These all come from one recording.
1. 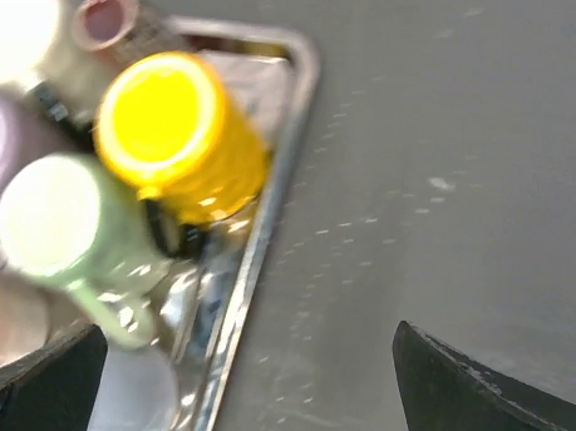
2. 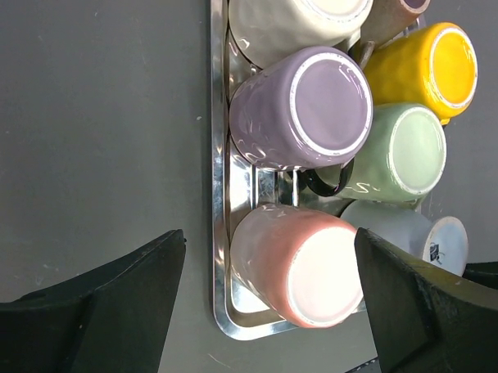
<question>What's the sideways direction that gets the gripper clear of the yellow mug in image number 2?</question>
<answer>left</answer>
